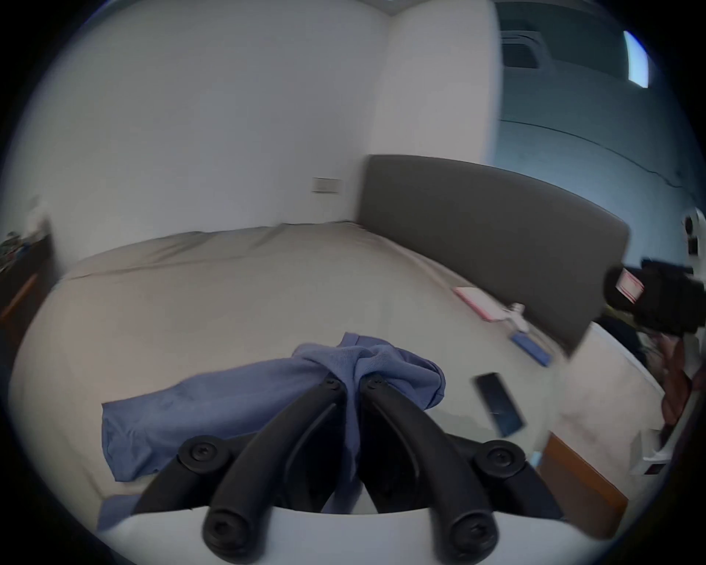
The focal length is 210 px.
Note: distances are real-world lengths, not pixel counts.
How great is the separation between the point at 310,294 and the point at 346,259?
0.999ft

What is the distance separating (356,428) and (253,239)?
39.84 inches

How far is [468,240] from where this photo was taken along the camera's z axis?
2.575ft

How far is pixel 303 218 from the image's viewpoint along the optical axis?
1.28 metres

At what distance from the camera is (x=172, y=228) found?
83.8 centimetres

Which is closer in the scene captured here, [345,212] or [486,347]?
[486,347]

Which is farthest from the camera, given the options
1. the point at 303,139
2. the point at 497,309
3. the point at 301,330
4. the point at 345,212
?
the point at 345,212

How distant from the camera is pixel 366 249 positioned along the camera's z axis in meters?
0.99

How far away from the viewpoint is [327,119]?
102.3cm

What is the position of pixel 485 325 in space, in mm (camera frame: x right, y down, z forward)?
(419, 135, 570)

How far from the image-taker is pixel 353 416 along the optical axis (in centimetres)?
9.0

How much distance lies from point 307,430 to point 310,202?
1.35 metres

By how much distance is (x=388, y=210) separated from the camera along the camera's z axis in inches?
45.18

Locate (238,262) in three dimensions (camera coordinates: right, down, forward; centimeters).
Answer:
(-42.9, -7.6, 70.2)

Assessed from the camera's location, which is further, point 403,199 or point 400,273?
point 403,199

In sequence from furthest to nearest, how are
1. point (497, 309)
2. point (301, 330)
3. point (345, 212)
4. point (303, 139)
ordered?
point (345, 212) → point (303, 139) → point (497, 309) → point (301, 330)

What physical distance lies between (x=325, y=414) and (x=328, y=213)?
4.620ft

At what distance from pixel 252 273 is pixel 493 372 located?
760 mm

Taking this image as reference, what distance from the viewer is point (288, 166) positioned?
106.5cm

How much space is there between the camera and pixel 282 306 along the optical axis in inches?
20.64

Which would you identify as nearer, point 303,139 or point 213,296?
point 213,296

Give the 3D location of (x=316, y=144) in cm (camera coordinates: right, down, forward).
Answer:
(-22.2, -84.0, 108.0)

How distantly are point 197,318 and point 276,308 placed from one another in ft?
0.69
